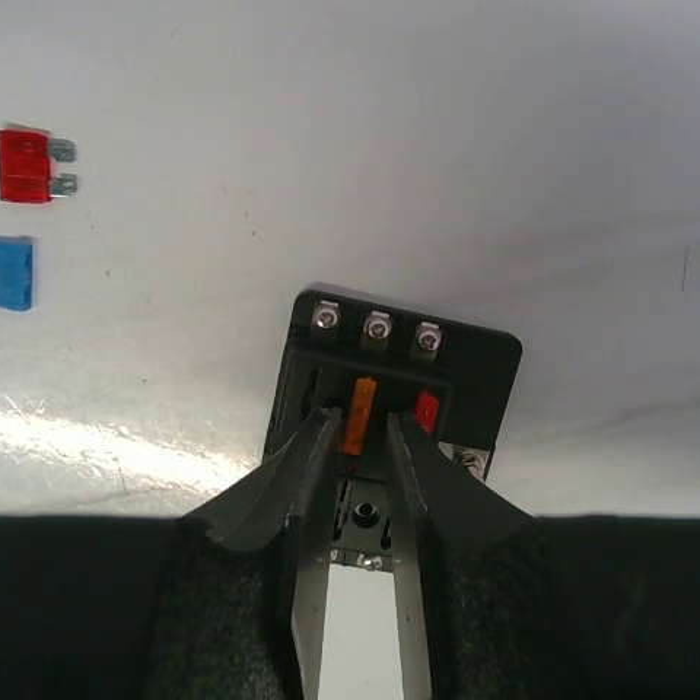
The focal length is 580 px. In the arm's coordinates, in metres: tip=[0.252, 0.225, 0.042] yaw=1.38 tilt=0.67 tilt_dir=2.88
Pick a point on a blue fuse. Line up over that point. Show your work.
Blue fuse: pixel (0, 285)
Spot straight below the gripper: (350, 402)
Gap right in the picture ≈ -0.098 m
Gap up in the picture ≈ 0.035 m
Picture right, in the arm's axes = (cos(yaw), sin(yaw)) = (cos(1.38), sin(1.38)) = (0.190, 0.982)
Picture up, in the arm's axes = (-sin(yaw), cos(yaw)) = (-0.982, 0.190)
Move = gap right × picture right + gap up × picture up = -0.098 × (0.190, 0.982) + 0.035 × (-0.982, 0.190) = (-0.053, -0.090) m
New position = tip + move = (0.252, 0.225) + (-0.053, -0.090) = (0.199, 0.135) m
Distance to move = √((-0.053)² + (-0.090)²) = 0.104 m
Lined up already (within 0.02 m)? 0.104 ≥ 0.02, so no
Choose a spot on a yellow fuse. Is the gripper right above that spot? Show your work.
Yellow fuse: pixel (360, 409)
Spot straight below the gripper: (350, 402)
Gap right in the picture ≈ 0.002 m
Gap up in the picture ≈ -0.002 m
Picture right, in the arm's axes = (cos(yaw), sin(yaw)) = (cos(1.38), sin(1.38)) = (0.190, 0.982)
Picture up, in the arm's axes = (-sin(yaw), cos(yaw)) = (-0.982, 0.190)
Move = gap right × picture right + gap up × picture up = 0.002 × (0.190, 0.982) + (-0.002) × (-0.982, 0.190) = (0.002, 0.002) m
New position = tip + move = (0.252, 0.225) + (0.002, 0.002) = (0.254, 0.227) m
Distance to move = √(0.002² + 0.002²) = 0.003 m
Lined up (within 0.02 m)? 0.003 < 0.02, so yes
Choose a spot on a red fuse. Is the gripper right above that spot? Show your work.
Red fuse: pixel (26, 153)
Spot straight below the gripper: (350, 402)
Gap right in the picture ≈ -0.087 m
Gap up in the picture ≈ 0.071 m
Picture right, in the arm's axes = (cos(yaw), sin(yaw)) = (cos(1.38), sin(1.38)) = (0.190, 0.982)
Picture up, in the arm's axes = (-sin(yaw), cos(yaw)) = (-0.982, 0.190)
Move = gap right × picture right + gap up × picture up = -0.087 × (0.190, 0.982) + 0.071 × (-0.982, 0.190) = (-0.086, -0.072) m
New position = tip + move = (0.252, 0.225) + (-0.086, -0.072) = (0.166, 0.153) m
Distance to move = √((-0.086)² + (-0.072)²) = 0.112 m
Lined up (within 0.02 m)? 0.112 ≥ 0.02, so no
